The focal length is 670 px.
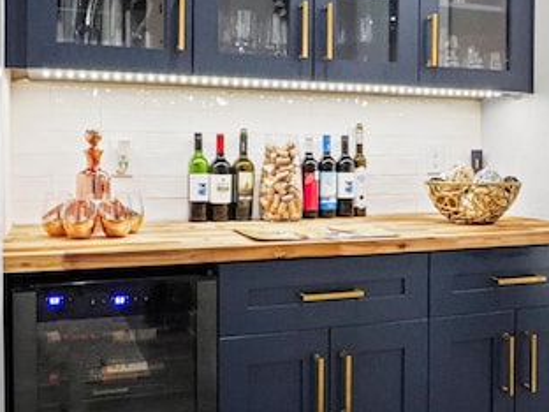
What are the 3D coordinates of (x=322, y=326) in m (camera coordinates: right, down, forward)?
(0.14, 0.34, 1.92)

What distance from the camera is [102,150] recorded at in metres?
2.28

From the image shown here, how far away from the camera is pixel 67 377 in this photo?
1.71 meters

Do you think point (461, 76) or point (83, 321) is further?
point (461, 76)

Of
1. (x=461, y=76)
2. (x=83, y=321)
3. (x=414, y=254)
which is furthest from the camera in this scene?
(x=461, y=76)

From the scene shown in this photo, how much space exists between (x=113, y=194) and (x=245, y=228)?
1.50 feet

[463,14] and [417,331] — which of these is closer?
[417,331]

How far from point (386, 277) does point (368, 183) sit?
751 mm

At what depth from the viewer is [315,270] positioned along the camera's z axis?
191 centimetres

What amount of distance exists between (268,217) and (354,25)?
74 cm

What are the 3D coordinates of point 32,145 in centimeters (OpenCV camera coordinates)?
(-81, -20, 222)

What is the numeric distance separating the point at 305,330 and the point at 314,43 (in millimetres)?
945

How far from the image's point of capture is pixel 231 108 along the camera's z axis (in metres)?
2.45

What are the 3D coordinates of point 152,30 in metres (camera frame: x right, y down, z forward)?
(-0.38, -0.54, 2.04)

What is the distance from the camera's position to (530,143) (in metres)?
2.60

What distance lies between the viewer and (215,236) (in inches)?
78.0

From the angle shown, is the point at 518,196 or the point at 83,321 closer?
the point at 83,321

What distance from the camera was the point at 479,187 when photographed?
91.2 inches

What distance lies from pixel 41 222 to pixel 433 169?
60.9 inches

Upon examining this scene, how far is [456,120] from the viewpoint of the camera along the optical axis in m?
2.78

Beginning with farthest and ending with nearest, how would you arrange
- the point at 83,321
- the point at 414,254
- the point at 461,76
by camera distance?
the point at 461,76, the point at 414,254, the point at 83,321

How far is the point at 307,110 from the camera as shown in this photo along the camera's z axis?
2557 millimetres

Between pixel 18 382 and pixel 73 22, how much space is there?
1017mm
